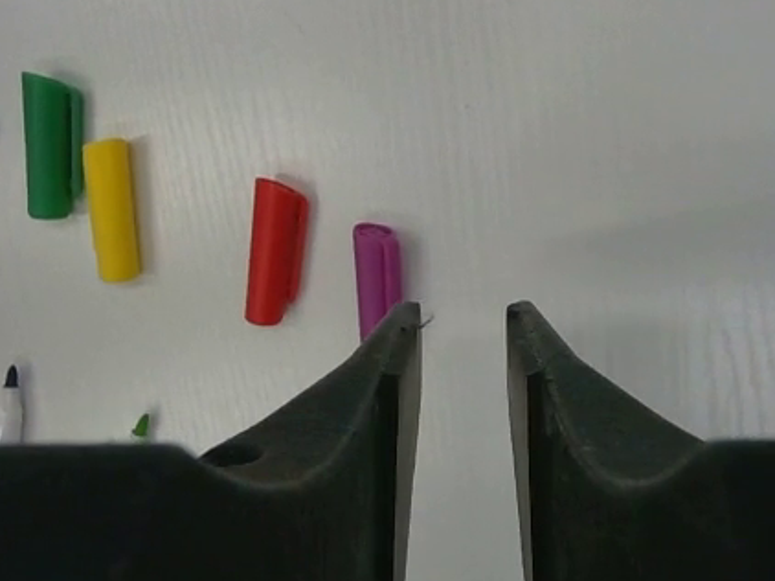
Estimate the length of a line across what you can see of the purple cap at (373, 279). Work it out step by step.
Physical span ≈ 1.3 cm
Edge pixels: (357, 281), (403, 278)
Span in pixels = √((403 − 357)² + (281 − 278)²) = 46 px
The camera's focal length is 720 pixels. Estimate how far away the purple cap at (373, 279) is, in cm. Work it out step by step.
Distance = focal length × physical span / span in pixels = 720 × 1.3 / 46 = 20.3 cm
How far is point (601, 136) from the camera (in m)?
0.19
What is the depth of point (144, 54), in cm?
20.5
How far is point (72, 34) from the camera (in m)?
0.21
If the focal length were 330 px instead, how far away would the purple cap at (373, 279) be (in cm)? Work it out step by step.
Distance = focal length × physical span / span in pixels = 330 × 1.3 / 46 = 9.3 cm
